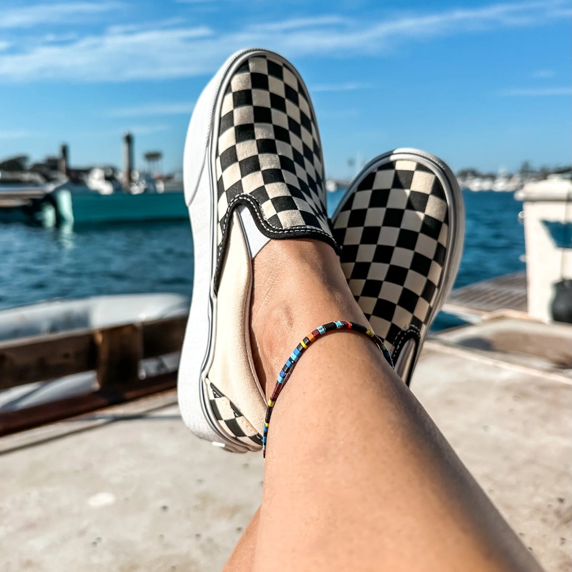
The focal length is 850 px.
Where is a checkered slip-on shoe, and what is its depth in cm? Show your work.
Position in the image: (235, 226)
Opposite edges: (212, 441), (266, 52)
Size in pixels = sqrt((266 - 212)^2 + (441 - 52)^2) = 393 px
Physical size ≈ 23.0 cm
Depth = focal length * physical size / size in pixels = 850 * 23.0 / 393 = 49.7 cm
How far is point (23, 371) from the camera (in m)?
0.647
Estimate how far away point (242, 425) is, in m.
0.450
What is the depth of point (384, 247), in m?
0.517
